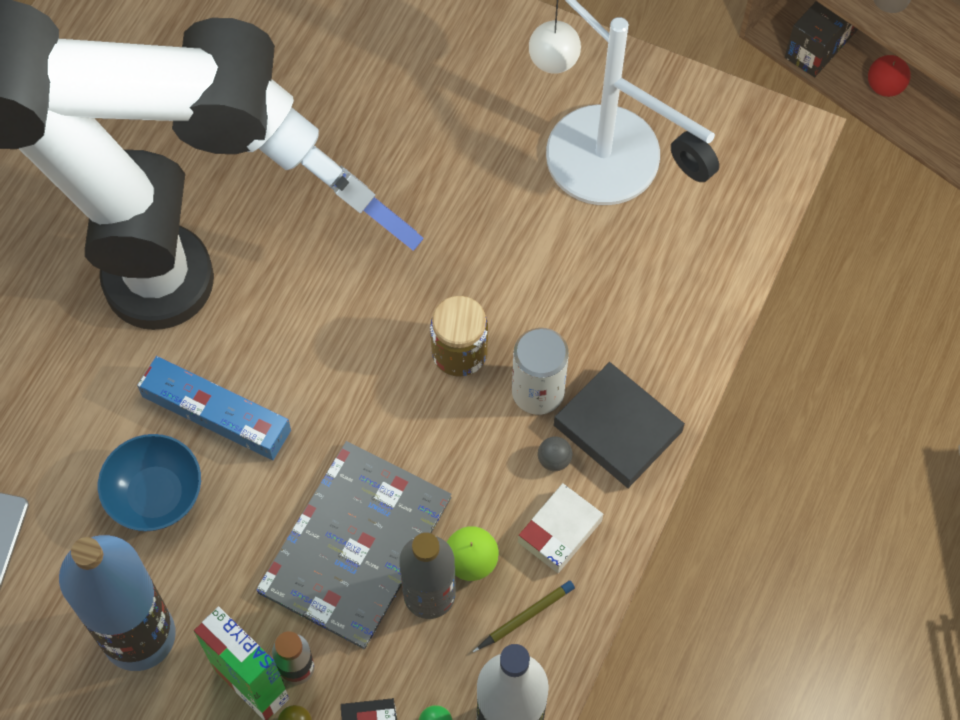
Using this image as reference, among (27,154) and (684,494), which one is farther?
(684,494)

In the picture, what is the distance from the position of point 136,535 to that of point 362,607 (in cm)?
29.3

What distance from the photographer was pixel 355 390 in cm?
221.7

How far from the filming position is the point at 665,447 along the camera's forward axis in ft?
7.130

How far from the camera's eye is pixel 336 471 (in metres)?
2.157

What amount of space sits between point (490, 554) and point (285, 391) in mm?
349

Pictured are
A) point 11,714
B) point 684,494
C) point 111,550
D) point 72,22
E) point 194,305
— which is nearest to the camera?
point 111,550

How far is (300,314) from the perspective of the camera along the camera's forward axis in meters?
2.261

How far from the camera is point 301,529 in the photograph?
2126 millimetres

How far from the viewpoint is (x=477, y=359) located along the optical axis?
2.192 metres

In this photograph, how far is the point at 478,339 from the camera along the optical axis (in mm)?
2151

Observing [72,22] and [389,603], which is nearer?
[389,603]

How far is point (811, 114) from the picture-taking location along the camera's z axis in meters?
2.389

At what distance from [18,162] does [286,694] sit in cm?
82.6

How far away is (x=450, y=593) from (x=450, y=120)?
0.684 m

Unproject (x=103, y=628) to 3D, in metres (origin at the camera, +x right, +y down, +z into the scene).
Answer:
(-0.407, 0.290, 1.903)

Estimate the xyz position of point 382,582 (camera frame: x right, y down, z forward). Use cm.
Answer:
(-11.6, 26.5, 209.9)
